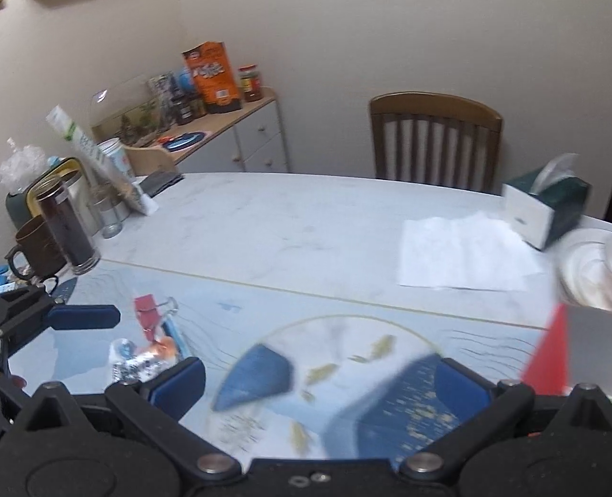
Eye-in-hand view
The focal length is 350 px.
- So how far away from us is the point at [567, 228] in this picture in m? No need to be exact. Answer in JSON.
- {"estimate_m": 0.44}
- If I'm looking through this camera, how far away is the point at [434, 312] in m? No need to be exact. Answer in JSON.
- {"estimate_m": 0.38}
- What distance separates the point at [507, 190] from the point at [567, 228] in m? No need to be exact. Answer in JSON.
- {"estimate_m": 0.12}
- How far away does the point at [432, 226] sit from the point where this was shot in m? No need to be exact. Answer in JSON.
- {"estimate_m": 0.50}
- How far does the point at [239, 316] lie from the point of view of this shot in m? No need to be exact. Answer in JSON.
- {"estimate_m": 0.42}
